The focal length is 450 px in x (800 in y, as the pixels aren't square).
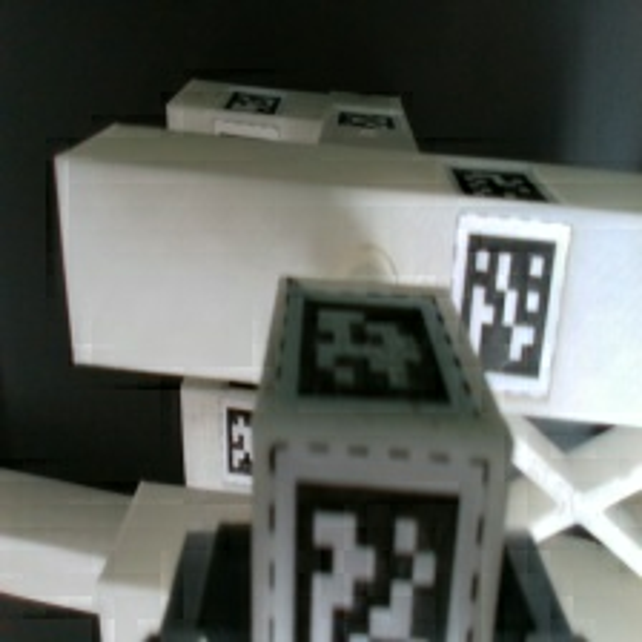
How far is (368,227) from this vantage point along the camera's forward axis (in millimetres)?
108

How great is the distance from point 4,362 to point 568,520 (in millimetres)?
260

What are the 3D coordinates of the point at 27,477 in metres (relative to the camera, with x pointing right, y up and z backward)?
(-0.159, -0.048, -0.242)

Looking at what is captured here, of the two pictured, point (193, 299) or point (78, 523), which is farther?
point (78, 523)

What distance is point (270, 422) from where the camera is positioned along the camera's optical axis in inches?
2.18

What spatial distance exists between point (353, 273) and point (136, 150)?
0.059 metres

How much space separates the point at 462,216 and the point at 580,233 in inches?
1.06

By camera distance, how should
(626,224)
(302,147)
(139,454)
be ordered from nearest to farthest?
(626,224), (302,147), (139,454)

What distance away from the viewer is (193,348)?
11.6cm

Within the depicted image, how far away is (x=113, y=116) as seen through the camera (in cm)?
20.6

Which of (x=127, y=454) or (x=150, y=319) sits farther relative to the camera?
(x=127, y=454)

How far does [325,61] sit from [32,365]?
17.4cm

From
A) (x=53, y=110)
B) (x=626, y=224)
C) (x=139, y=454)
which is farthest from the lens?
(x=139, y=454)

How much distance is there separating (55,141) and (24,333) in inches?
2.45

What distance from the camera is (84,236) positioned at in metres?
0.112

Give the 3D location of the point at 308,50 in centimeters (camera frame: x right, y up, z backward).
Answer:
(-0.8, 6.4, -19.4)

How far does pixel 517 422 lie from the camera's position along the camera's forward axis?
0.130 m

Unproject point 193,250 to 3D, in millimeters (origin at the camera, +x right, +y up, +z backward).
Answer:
(-32, 9, -111)

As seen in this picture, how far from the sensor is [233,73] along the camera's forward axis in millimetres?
199

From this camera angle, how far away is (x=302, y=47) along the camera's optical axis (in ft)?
0.638

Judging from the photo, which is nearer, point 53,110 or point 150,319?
point 150,319

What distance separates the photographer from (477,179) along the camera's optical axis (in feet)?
0.382

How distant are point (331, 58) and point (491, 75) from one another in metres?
0.068
